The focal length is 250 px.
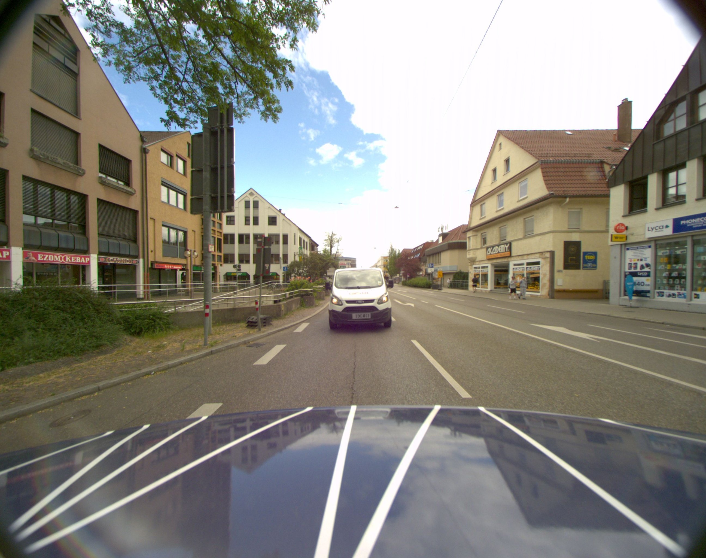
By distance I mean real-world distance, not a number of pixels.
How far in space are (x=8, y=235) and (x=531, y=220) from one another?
1208 inches

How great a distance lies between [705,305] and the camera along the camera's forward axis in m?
9.81

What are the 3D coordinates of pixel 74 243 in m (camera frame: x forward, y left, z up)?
(13.55, 15.31, 2.10)

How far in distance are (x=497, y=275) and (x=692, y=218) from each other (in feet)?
57.3

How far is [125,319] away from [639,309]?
67.6 ft

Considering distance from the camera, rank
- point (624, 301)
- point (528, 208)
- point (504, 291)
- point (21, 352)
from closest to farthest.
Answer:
point (21, 352), point (624, 301), point (528, 208), point (504, 291)

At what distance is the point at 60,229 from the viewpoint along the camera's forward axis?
542 inches

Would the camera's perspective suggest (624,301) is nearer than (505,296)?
Yes

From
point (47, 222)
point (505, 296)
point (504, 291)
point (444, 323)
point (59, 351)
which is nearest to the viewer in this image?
point (59, 351)

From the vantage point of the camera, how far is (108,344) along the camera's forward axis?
5.37 m

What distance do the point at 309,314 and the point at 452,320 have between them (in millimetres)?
6343

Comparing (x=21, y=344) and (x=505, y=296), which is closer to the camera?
(x=21, y=344)

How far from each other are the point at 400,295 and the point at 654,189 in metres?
16.0

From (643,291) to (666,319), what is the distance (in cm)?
313

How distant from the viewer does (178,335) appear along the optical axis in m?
7.08

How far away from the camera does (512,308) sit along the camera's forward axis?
13479mm

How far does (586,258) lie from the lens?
56.3ft

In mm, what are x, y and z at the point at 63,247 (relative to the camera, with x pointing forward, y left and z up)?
(13032, 15291, 1806)

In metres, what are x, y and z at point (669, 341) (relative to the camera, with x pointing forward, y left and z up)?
(6.40, -8.12, -1.53)

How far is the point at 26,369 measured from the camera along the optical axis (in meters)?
4.05

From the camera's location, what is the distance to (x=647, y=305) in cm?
1170

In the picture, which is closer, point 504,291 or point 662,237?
point 662,237

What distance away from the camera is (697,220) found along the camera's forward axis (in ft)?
32.2
